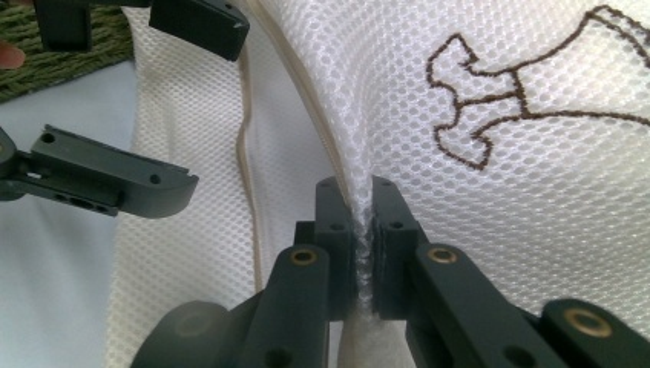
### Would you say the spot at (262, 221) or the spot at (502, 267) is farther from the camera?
the spot at (262, 221)

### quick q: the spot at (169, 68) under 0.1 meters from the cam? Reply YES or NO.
NO

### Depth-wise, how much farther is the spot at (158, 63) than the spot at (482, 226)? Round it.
0.08 meters

